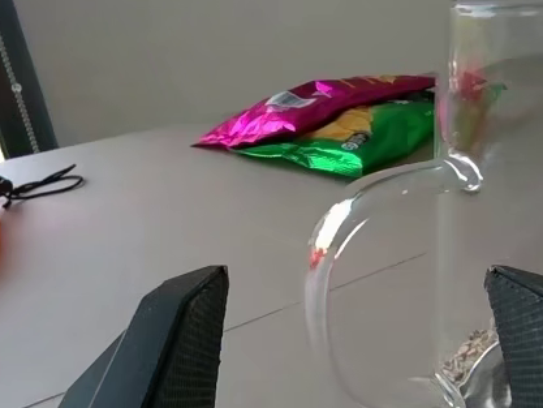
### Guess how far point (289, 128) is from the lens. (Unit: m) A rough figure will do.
0.39

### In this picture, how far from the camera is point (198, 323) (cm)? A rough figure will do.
8

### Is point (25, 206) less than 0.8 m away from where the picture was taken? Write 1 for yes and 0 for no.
1

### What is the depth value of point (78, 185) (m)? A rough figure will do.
0.44

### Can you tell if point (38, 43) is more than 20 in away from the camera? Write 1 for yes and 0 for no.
1

